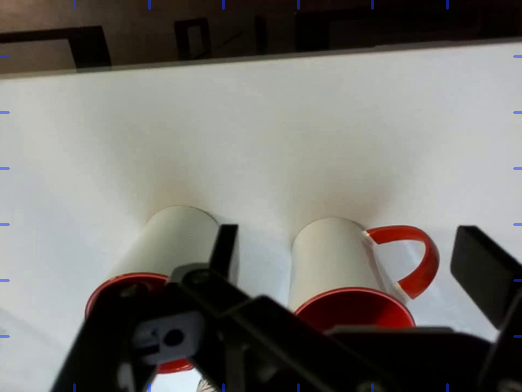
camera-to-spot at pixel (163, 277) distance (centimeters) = 26
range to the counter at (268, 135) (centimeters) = 33
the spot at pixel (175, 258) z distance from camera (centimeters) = 28
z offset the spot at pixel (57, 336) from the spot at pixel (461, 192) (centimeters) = 9
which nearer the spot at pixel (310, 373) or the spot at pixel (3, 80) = spot at pixel (310, 373)
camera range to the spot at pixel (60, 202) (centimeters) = 36
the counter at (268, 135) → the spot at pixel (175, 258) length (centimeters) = 12
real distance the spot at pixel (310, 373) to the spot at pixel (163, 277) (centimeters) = 20
